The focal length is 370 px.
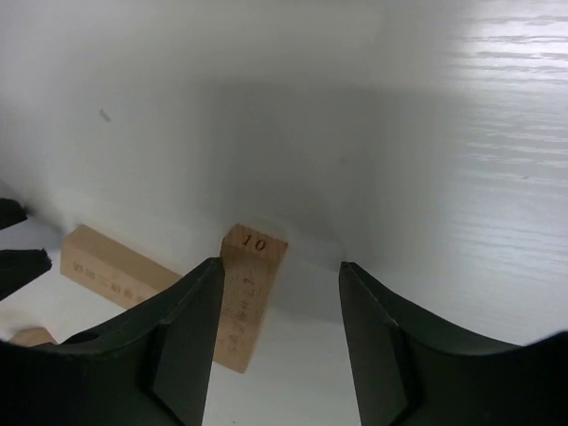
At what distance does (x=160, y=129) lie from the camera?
0.147m

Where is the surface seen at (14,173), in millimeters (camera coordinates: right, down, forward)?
(-133, -19, 182)

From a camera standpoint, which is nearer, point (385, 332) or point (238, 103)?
point (385, 332)

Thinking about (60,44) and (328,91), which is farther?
(60,44)

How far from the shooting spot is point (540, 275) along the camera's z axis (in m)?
0.130

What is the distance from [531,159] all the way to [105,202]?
0.171 meters

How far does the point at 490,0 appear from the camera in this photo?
0.099m

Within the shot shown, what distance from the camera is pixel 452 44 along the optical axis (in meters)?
0.106

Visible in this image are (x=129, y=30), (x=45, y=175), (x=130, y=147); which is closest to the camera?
(x=129, y=30)

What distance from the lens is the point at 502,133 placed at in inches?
4.46

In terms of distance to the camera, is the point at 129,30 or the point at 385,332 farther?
the point at 129,30

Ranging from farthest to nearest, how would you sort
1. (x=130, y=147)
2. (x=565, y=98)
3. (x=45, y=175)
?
(x=45, y=175) → (x=130, y=147) → (x=565, y=98)

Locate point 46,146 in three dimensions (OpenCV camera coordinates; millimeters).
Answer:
(-108, -30, 168)

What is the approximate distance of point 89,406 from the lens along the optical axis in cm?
5.3

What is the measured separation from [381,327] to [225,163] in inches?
3.48

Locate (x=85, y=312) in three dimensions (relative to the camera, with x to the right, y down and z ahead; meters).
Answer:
(-0.118, 0.059, 0.220)

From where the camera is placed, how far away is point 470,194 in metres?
0.124

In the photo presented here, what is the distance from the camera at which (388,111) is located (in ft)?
0.393

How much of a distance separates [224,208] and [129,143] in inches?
1.89

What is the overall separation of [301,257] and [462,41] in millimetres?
95

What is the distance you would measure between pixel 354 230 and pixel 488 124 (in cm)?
5.8

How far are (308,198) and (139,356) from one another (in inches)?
3.57

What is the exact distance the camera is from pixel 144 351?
67 mm
